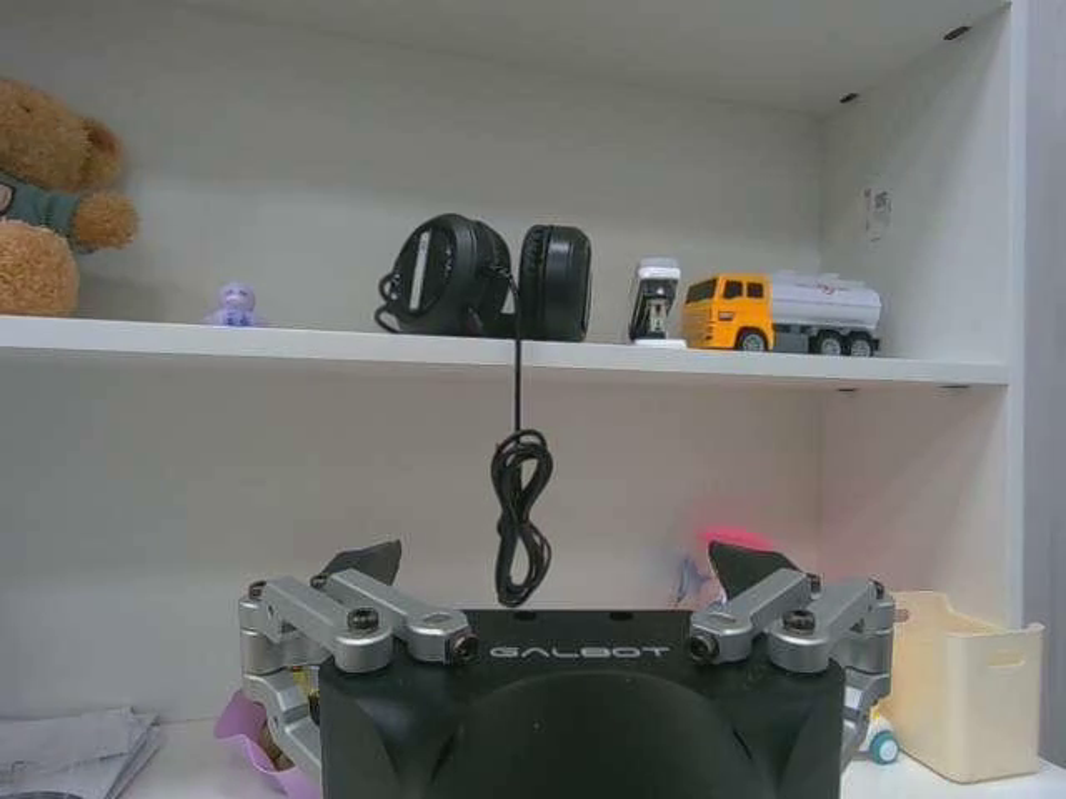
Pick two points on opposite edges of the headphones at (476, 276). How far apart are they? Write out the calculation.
Actual size ≈ 15.5 cm
Opposite edges: (391, 272), (590, 282)
Size in the image = √((590 - 391)² + (282 - 272)²) = 199 px
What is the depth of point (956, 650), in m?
0.521
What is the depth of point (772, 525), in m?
0.784
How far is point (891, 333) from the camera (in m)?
0.695
